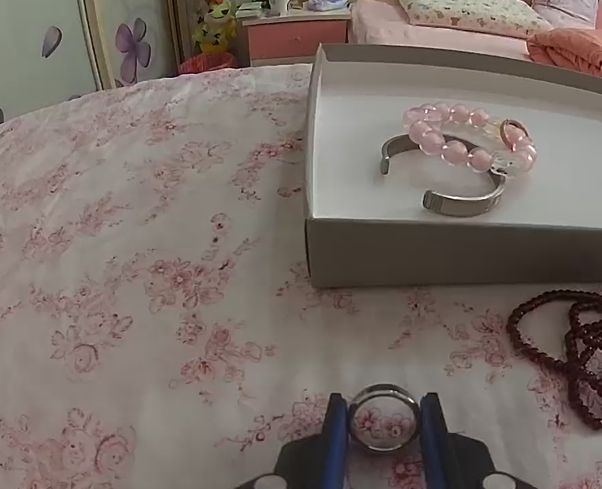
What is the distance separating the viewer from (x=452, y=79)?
0.953 feet

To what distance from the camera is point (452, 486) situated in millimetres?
66

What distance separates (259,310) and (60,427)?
0.09 m

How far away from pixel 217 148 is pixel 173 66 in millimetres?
2038

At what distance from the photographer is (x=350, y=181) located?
208 mm

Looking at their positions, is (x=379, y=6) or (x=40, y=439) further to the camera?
(x=379, y=6)

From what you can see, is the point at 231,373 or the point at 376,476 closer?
the point at 376,476

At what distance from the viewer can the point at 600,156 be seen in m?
0.23

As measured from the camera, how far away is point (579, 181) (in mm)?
207

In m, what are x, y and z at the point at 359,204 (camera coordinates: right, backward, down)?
(0.027, -0.194, -0.019)

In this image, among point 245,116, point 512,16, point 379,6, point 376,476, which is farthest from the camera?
point 379,6

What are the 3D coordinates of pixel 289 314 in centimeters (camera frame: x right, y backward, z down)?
(-0.4, -15.4, 2.6)

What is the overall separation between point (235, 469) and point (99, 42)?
1.49 m

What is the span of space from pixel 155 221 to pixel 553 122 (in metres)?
0.28

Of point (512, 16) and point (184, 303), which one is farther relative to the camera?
point (512, 16)

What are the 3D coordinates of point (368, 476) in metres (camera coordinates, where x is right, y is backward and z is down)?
(0.018, -0.107, 0.068)

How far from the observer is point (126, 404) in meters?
0.13

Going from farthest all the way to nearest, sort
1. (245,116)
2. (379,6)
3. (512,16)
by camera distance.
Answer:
(379,6)
(512,16)
(245,116)

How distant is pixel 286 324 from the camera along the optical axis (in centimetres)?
15.0

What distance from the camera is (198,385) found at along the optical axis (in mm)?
135

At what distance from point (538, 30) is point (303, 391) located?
1.90 m

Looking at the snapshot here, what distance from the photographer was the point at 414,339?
14.1 centimetres

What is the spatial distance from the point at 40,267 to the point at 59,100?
1.16 metres
